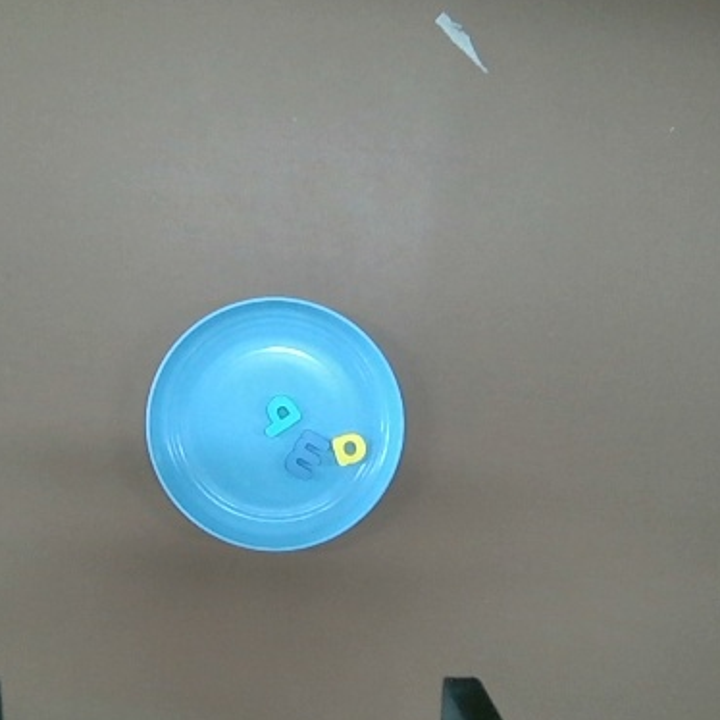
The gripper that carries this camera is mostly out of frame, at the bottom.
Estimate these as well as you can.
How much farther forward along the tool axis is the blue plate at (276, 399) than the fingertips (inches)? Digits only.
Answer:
16.8
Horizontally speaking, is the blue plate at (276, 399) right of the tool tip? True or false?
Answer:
true
